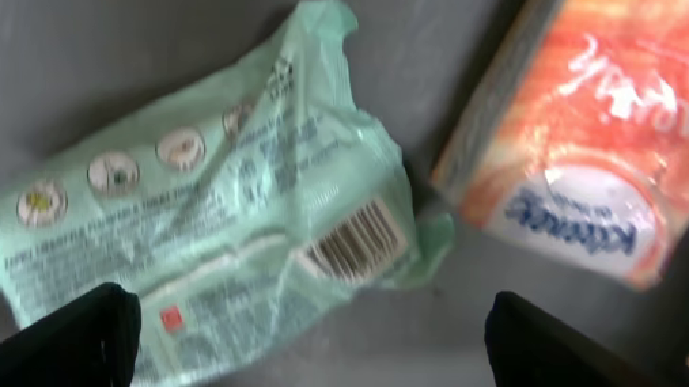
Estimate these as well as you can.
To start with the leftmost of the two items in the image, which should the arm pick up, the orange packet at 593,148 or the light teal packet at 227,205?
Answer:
the light teal packet
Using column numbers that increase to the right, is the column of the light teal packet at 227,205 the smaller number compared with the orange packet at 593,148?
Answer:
yes
